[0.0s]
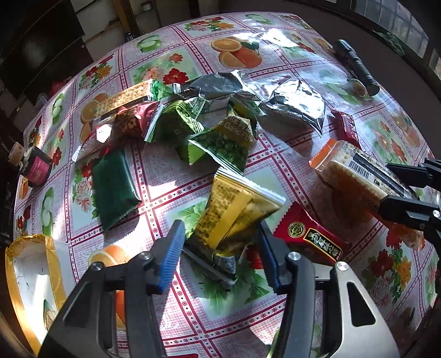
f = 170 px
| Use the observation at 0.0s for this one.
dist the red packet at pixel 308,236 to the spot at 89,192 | 21.9 centimetres |
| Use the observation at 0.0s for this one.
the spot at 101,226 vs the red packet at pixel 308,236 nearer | The red packet at pixel 308,236 |
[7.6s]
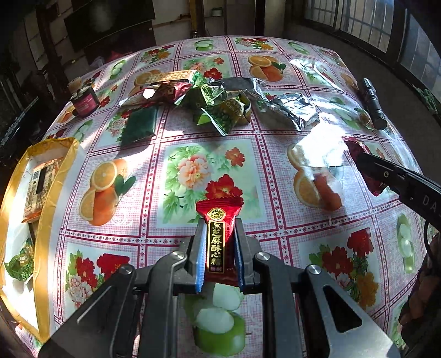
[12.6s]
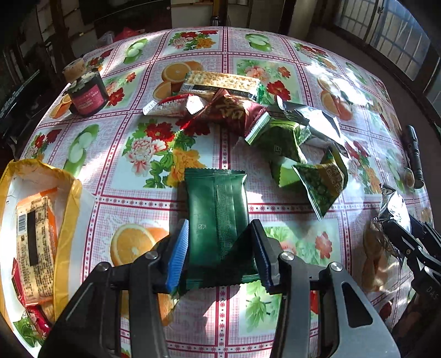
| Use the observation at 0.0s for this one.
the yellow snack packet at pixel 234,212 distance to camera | 9.8 centimetres |
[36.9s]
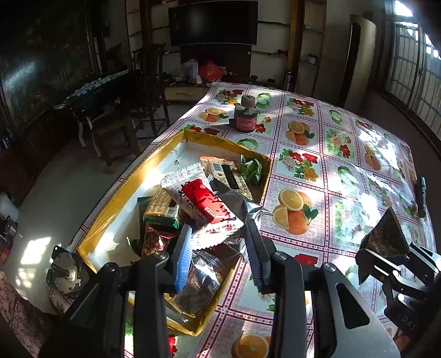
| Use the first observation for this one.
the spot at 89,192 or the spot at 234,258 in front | The spot at 234,258 |
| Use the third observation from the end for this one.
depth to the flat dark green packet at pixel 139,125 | 20.5 centimetres |
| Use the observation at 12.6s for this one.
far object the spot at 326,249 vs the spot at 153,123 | The spot at 153,123 |
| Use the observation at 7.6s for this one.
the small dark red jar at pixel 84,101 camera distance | 23.5 centimetres |
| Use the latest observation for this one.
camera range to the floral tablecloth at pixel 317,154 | 35.7 centimetres |
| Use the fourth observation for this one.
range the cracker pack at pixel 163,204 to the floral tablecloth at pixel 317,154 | 35.6 centimetres |
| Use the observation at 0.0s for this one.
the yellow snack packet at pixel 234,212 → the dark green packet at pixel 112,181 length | 12.3 centimetres |
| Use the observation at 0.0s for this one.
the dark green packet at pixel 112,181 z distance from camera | 14.4 centimetres |
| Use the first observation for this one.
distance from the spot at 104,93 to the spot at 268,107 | 25.3 centimetres |
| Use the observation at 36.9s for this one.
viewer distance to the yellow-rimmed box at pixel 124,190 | 22.8 centimetres |
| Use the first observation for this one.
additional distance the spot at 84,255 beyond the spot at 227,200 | 2.3 centimetres |
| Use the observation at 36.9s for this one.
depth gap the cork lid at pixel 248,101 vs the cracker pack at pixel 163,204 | 13.5 centimetres |
